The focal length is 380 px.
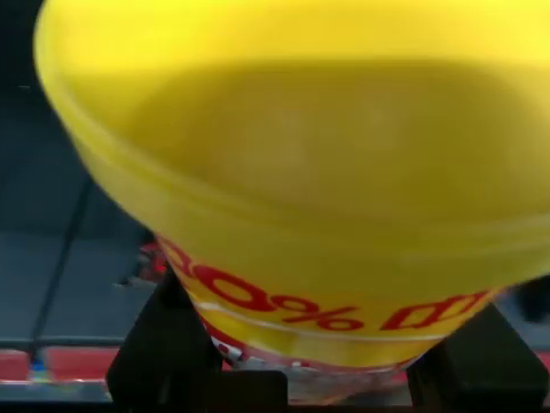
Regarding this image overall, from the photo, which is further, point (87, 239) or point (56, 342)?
point (87, 239)

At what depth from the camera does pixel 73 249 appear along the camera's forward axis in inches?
16.58

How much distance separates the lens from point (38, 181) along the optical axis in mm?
465

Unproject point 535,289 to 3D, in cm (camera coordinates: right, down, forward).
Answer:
(30.5, 9.7, 42.8)

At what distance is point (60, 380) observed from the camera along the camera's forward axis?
38.0cm

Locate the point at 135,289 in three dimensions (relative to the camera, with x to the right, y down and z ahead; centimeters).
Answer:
(-15.0, 9.0, 40.5)

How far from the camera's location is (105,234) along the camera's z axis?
438 mm

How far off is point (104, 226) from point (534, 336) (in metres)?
0.537

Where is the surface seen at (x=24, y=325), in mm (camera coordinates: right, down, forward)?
(-246, 117, 368)

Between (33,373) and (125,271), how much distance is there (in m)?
0.128

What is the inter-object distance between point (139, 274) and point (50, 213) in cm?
13.8

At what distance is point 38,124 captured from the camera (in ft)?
1.621

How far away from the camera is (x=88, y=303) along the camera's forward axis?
38.8 cm

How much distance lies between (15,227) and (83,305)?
0.428ft

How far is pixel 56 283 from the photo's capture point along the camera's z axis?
1.301 ft

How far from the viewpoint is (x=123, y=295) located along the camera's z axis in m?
0.399

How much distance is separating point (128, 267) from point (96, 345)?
86 mm

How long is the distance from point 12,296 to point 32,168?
173 mm

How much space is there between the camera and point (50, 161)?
48.7 cm
